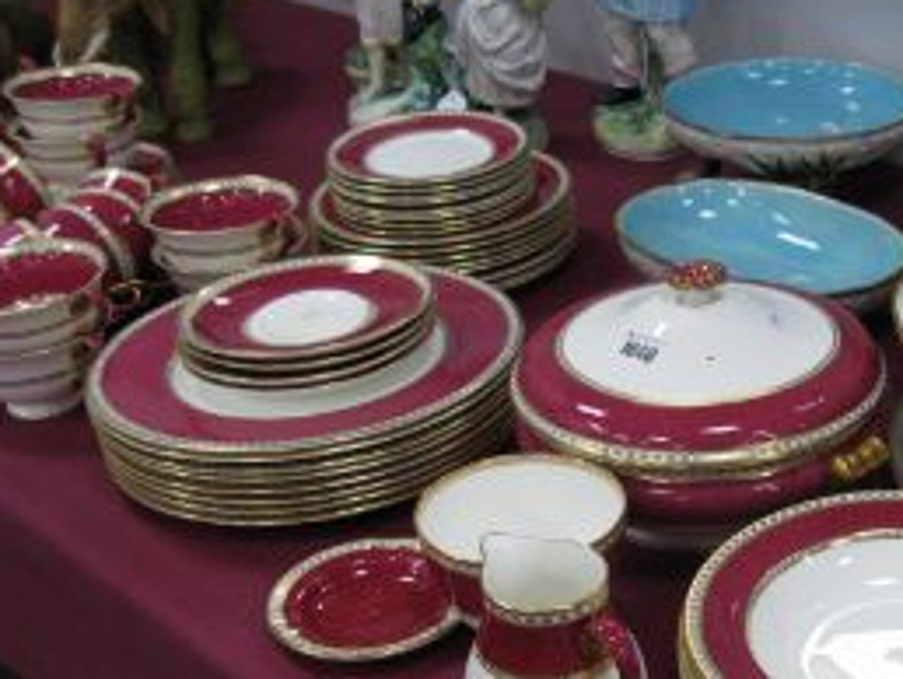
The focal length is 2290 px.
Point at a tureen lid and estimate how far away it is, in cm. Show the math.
Pixel: (698, 372)
Endpoints: (516, 376), (880, 365)
Size in pixels = sqrt((880 - 516)**2 + (376 - 365)**2) = 364 px
True size ~ 18.9 cm
Depth = focal length * true size / size in pixels = 2290 * 18.9 / 364 = 118.9 cm
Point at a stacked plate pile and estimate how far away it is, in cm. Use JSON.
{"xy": [890, 649], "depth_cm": 109.6}
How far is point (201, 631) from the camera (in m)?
1.19
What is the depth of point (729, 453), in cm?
114.7
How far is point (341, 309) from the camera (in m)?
1.32
